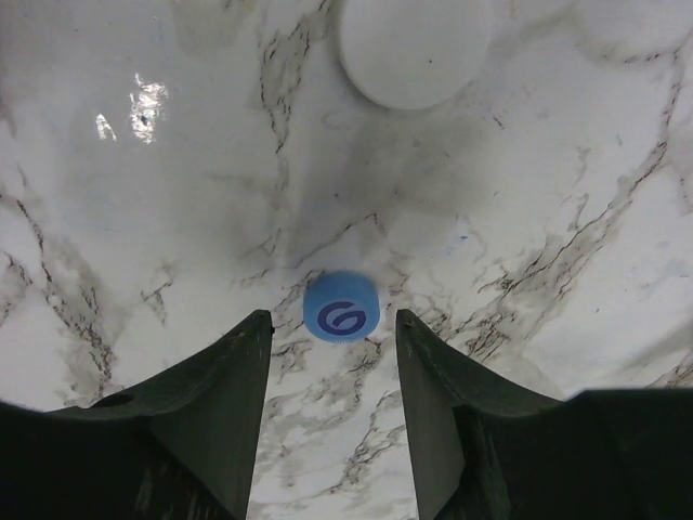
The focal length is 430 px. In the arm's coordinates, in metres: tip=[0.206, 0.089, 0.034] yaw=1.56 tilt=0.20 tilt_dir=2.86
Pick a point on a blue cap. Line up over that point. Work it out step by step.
Blue cap: at (340, 302)
Going straight down, the gripper lands at: (330, 275)
Error right in the picture: about 0.003 m
Error up in the picture: about -0.009 m
Picture right, in the arm's axes = (cos(yaw), sin(yaw)) = (cos(1.56), sin(1.56)) = (0.011, 1.000)
Picture up, in the arm's axes = (-sin(yaw), cos(yaw)) = (-1.000, 0.011)
Move = error right * picture right + error up * picture up = 0.003 * (0.011, 1.000) + (-0.009) * (-1.000, 0.011) = (0.009, 0.003) m
Target = tip + move = (0.206, 0.089) + (0.009, 0.003) = (0.215, 0.092) m
Length of the move = sqrt(0.009^2 + 0.003^2) = 0.009 m
Lined up before moving (within 0.02 m)? 0.009 < 0.02, so yes
